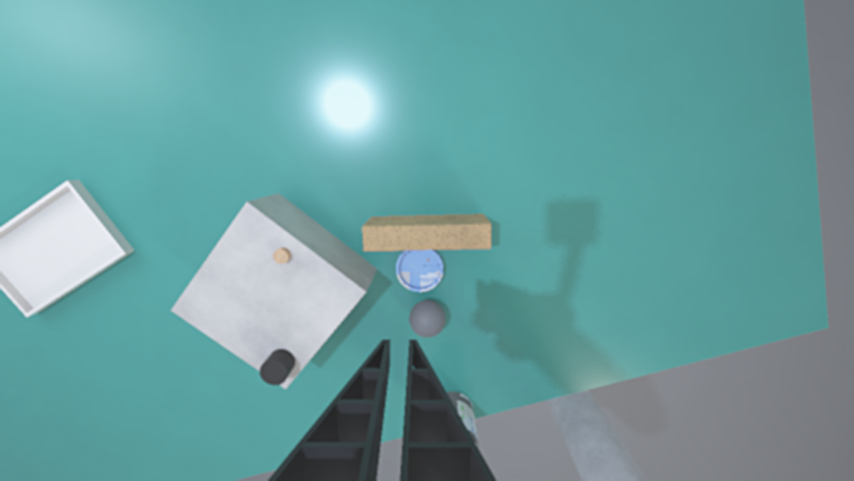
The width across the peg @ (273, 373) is 3 cm.
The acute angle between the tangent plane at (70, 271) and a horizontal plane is 0 deg.
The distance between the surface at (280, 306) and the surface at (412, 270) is 15 cm.
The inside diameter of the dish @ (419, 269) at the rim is 5 cm.
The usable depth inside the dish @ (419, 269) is 1 cm.
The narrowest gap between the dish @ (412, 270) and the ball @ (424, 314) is 1 cm.
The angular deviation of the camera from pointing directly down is 14 deg.
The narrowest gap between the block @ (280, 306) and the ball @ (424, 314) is 6 cm.
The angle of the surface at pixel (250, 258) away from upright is 90 deg.
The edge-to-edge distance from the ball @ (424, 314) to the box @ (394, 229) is 7 cm.
